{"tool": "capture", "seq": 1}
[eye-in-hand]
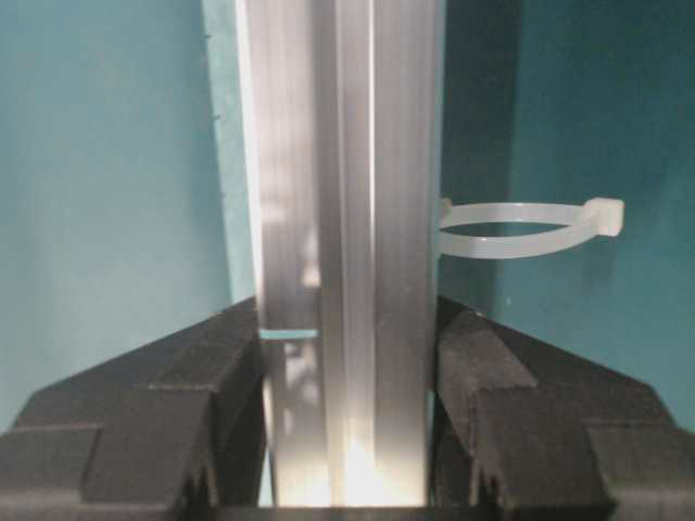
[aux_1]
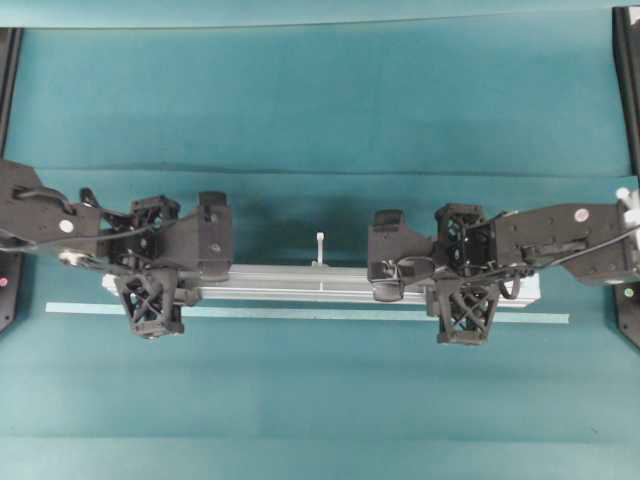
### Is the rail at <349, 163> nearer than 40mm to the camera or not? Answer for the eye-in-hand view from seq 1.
No

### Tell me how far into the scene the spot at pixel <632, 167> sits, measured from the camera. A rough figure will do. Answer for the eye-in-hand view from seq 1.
About 183mm

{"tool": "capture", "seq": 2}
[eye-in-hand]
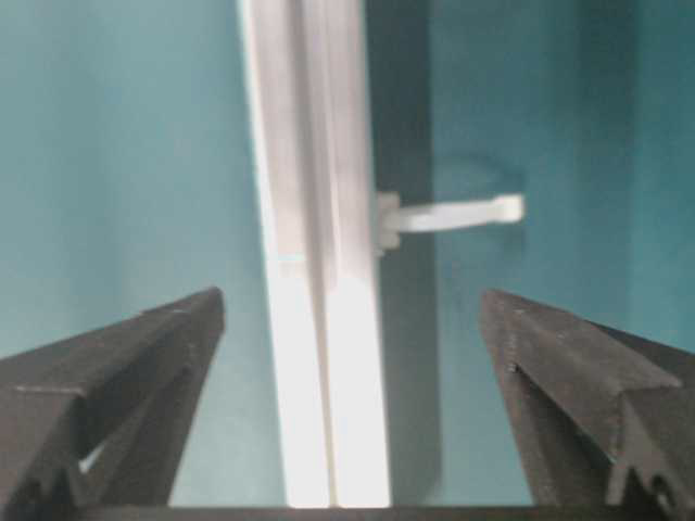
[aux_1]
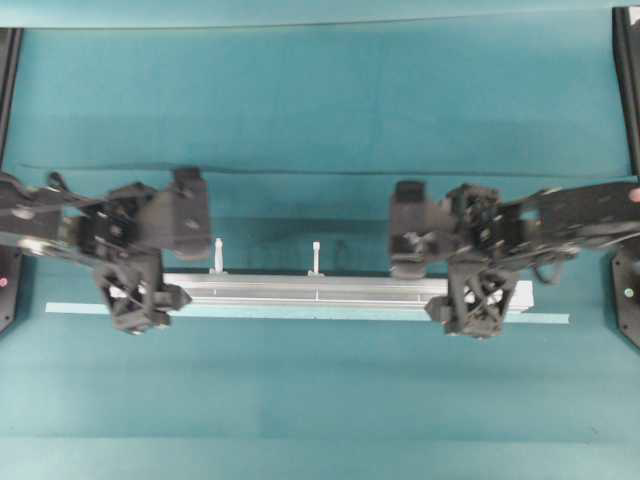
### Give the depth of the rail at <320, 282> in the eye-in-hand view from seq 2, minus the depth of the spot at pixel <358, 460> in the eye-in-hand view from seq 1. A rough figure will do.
87mm

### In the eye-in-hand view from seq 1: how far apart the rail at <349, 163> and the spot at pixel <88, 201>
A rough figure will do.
About 102mm

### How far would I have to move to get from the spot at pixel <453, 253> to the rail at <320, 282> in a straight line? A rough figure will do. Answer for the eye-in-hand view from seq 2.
About 68mm

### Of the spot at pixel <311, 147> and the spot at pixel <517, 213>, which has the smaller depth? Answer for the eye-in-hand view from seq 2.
The spot at pixel <311, 147>

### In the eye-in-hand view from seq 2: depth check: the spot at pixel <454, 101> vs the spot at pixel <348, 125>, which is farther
The spot at pixel <454, 101>

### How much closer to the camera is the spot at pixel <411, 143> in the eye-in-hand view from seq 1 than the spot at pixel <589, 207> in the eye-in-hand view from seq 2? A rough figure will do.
144mm

